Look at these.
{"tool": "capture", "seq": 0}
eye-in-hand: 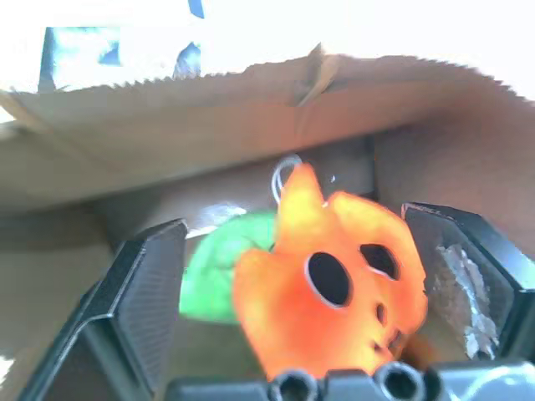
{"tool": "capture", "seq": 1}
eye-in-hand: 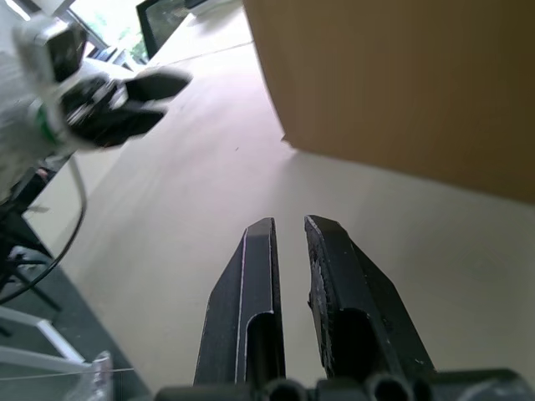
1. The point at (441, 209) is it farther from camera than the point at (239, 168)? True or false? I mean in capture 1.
false
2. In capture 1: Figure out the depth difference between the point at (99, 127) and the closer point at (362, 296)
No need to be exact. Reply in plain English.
The gap is 217 millimetres.
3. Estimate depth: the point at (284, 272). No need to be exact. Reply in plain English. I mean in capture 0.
136 millimetres, roughly.
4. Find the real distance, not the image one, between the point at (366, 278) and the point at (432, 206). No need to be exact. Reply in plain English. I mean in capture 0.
approx 63 millimetres
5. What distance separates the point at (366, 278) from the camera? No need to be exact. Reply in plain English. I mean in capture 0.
148 millimetres, roughly.
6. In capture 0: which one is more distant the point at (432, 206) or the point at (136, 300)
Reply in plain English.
The point at (432, 206).
